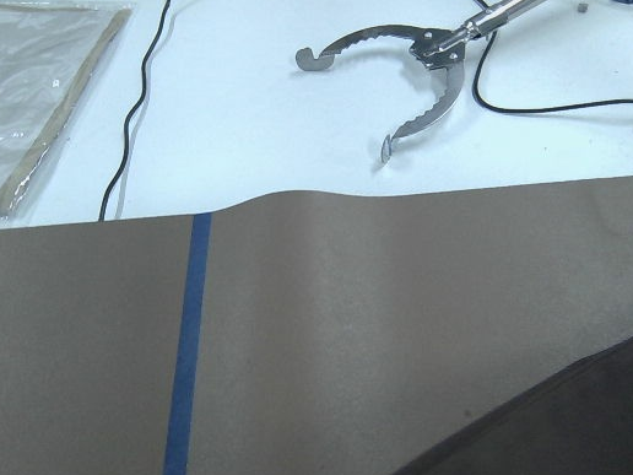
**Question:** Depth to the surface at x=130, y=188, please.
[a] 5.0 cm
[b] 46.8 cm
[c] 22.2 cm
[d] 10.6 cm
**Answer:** [b]

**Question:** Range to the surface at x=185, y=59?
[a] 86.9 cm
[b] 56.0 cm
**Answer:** [b]

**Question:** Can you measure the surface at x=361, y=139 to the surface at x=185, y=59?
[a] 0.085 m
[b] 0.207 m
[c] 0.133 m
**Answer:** [b]

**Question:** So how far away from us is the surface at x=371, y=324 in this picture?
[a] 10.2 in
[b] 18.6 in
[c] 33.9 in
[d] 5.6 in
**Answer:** [a]

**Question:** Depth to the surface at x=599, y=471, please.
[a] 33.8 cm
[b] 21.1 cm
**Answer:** [b]

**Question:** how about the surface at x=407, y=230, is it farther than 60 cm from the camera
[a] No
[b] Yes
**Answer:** [a]

